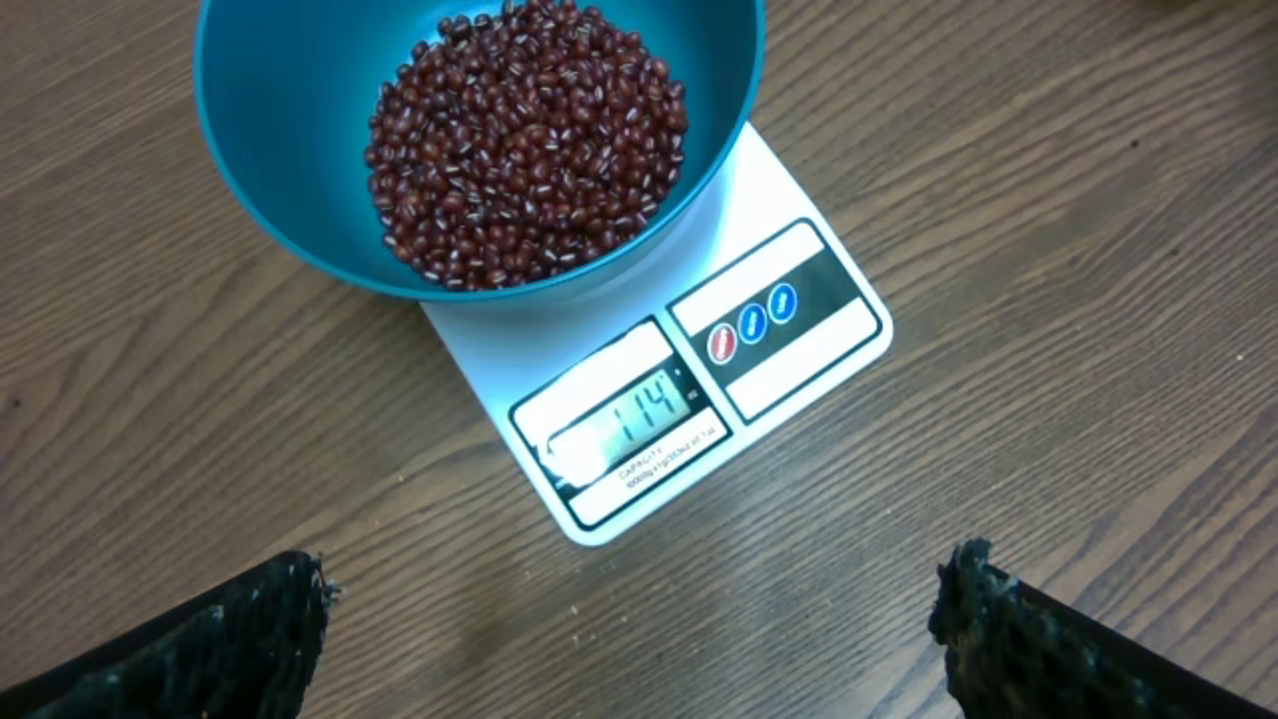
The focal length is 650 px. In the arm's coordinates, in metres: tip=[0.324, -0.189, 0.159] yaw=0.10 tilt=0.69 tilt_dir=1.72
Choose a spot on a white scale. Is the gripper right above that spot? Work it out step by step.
White scale: pixel (636, 378)
Spot straight below the gripper: (654, 543)
Offset right in the picture ≈ -0.007 m
Offset up in the picture ≈ 0.062 m
Picture right, in the arm's axes = (cos(yaw), sin(yaw)) = (cos(0.10), sin(0.10)) = (0.995, 0.100)
Picture up, in the arm's axes = (-sin(yaw), cos(yaw)) = (-0.100, 0.995)
Move = offset right × picture right + offset up × picture up = -0.007 × (0.995, 0.100) + 0.062 × (-0.100, 0.995) = (-0.013, 0.061) m
Goal = tip + move = (0.324, -0.189) + (-0.013, 0.061) = (0.311, -0.128) m
Length of the move = √((-0.013)² + 0.061²) = 0.062 m
Lined up (within 0.02 m)? 0.062 ≥ 0.02, so no
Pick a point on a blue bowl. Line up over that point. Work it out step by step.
Blue bowl: pixel (300, 58)
Spot straight below the gripper: (654, 543)
Offset right in the picture ≈ -0.121 m
Offset up in the picture ≈ 0.162 m
Picture right, in the arm's axes = (cos(yaw), sin(yaw)) = (cos(0.10), sin(0.10)) = (0.995, 0.100)
Picture up, in the arm's axes = (-sin(yaw), cos(yaw)) = (-0.100, 0.995)
Move = offset right × picture right + offset up × picture up = -0.121 × (0.995, 0.100) + 0.162 × (-0.100, 0.995) = (-0.137, 0.149) m
Goal = tip + move = (0.324, -0.189) + (-0.137, 0.149) = (0.187, -0.040) m
Length of the move = √((-0.137)² + 0.149²) = 0.202 m
Lined up before the move (within 0.02 m)? 0.202 ≥ 0.02, so no
